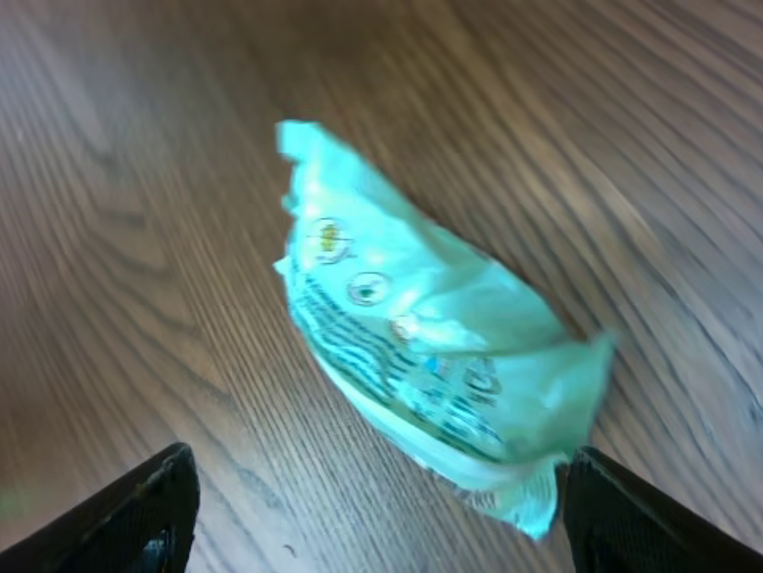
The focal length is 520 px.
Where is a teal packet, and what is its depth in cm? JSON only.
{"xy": [444, 349], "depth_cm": 14.4}
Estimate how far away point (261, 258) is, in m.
0.21
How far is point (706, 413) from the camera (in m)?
0.15
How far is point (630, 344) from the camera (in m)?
0.16
